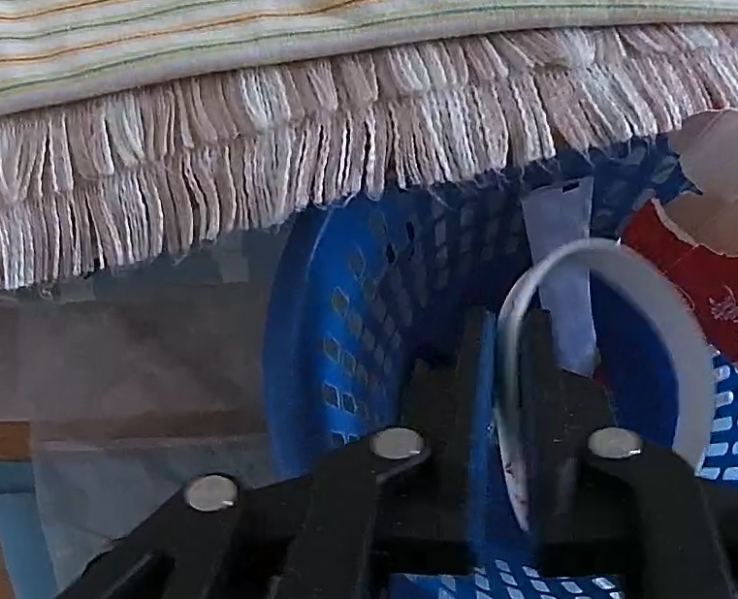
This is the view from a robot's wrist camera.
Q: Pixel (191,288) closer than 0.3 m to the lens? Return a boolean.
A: False
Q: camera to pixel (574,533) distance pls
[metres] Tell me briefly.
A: 0.068 m or so.
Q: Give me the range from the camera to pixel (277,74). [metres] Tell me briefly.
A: Approximately 0.137 m.
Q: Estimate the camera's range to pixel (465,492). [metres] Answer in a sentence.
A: It's roughly 0.076 m from the lens.
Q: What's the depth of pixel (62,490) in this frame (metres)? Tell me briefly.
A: Estimated at 0.423 m.
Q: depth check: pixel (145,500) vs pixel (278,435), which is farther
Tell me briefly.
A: Pixel (145,500), by depth.
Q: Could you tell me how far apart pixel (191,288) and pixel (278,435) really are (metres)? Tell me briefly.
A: ~0.298 m
